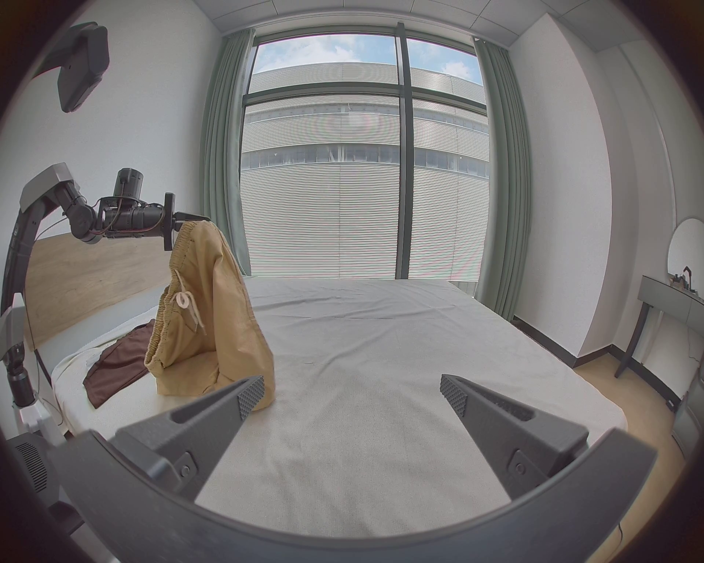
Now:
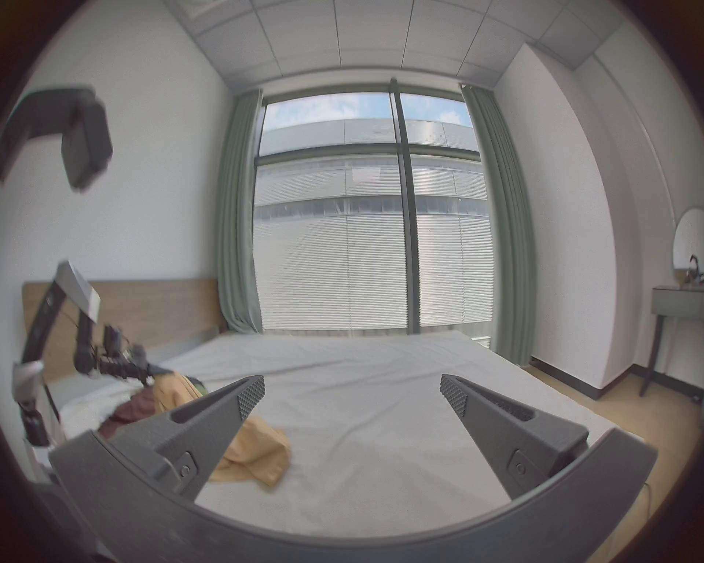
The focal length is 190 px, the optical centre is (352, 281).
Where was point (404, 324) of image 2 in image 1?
[392, 276]
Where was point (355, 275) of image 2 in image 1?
[347, 220]
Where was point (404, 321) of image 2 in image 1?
[392, 273]
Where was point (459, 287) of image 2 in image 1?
[449, 242]
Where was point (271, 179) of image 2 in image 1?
[260, 122]
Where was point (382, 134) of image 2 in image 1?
[384, 77]
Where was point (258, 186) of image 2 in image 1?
[246, 129]
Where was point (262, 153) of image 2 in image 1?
[251, 91]
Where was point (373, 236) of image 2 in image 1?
[367, 183]
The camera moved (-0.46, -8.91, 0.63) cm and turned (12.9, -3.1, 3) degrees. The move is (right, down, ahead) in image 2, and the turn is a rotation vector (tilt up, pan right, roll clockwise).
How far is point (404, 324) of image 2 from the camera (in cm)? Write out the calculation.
In image 1: (392, 276)
Lens distortion: small
With the camera's turn undone = (392, 276) rotated by (-12.9, 3.1, -3) degrees = (405, 317)
Disparity in y = 317 - 324 = -7 px, too small to triangulate
Estimated depth ≈ 157.2 cm
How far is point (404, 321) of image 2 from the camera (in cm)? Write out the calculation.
In image 1: (392, 273)
Lens distortion: small
With the camera's turn undone = (392, 273) rotated by (-12.9, 3.1, -3) degrees = (404, 314)
Disparity in y = 314 - 321 = -7 px, too small to triangulate
Estimated depth ≈ 157.6 cm
